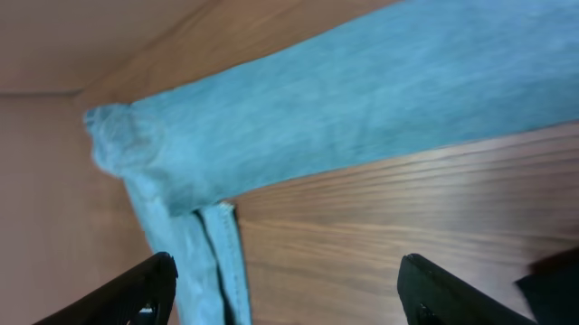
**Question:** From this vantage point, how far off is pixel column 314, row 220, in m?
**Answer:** I'd estimate 0.415 m.

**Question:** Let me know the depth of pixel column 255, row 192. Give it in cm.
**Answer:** Depth: 48.2 cm.

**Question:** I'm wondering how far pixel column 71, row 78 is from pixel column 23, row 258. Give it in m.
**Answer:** Roughly 0.535 m.

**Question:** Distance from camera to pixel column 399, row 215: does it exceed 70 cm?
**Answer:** no

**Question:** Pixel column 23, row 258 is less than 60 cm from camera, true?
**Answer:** no

